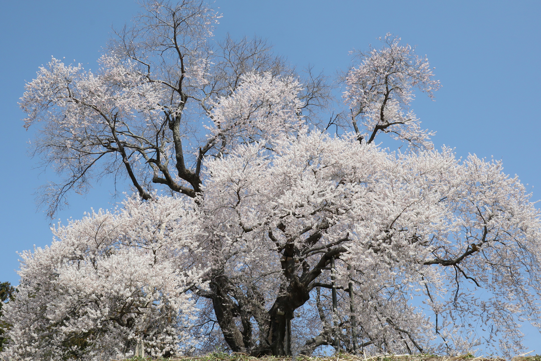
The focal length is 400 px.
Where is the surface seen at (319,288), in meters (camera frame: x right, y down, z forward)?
(1.54, 3.41, 12.73)

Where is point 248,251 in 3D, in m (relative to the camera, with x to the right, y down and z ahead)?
(-0.58, 1.88, 10.60)

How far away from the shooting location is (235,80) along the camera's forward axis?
1638 centimetres

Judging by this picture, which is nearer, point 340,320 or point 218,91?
point 340,320

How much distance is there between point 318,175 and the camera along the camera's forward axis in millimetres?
10516

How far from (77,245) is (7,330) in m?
2.91

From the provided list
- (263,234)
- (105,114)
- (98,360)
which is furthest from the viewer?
(105,114)

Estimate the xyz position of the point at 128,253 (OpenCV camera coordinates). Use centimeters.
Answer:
(-349, 179, 992)

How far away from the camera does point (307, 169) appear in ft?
34.8

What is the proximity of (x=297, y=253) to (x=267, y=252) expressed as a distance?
2.82ft

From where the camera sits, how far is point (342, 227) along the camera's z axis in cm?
1133

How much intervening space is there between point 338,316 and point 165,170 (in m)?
8.11

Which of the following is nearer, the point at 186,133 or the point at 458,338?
the point at 458,338

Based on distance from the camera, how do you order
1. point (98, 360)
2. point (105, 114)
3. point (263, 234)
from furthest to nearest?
point (105, 114)
point (263, 234)
point (98, 360)

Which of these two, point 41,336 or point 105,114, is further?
point 105,114

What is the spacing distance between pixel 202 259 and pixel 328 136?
16.7ft

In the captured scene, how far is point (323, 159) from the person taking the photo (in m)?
10.9

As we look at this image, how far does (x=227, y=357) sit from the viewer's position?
4.77 meters

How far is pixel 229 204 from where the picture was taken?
1089 cm

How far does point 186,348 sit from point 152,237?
3.02 m

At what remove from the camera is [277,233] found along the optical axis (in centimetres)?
1098

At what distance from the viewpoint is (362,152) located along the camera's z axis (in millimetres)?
11320

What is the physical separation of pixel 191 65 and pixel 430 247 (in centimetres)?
1069
